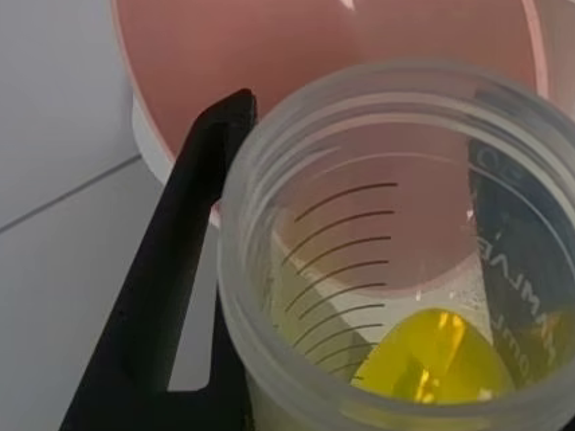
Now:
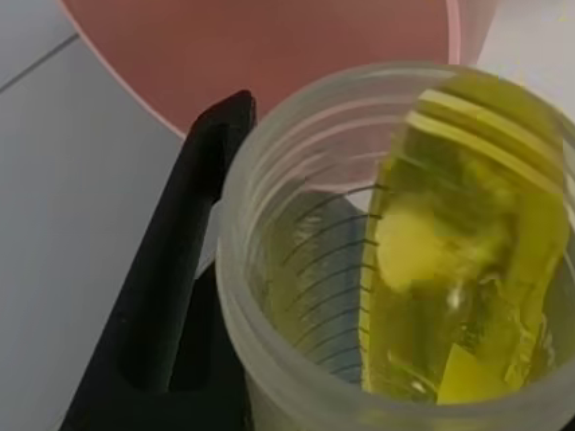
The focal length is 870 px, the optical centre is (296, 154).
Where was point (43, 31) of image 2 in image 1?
[99, 154]
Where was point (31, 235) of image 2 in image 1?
[53, 362]
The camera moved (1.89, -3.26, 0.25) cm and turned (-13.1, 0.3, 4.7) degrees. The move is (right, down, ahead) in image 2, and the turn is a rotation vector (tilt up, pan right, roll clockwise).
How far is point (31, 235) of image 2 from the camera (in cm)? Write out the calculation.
Match in image 1: (53, 362)
Lens distortion: small
Corrected for the turn = (53, 362) rotated by (13.1, -0.3, -4.7) degrees = (65, 178)
Shift in y = 178 - 235 = -57 px
Pixels from centre = 178 - 154 = 24 px
Depth = (focal length * move down - pixels from centre * move ahead) / shift = (870 * (-3.26) - 24 * 0.25) / (-57) = (-2836.2 - 6) / (-57) = -2842.2 / (-57) = 49.9 cm
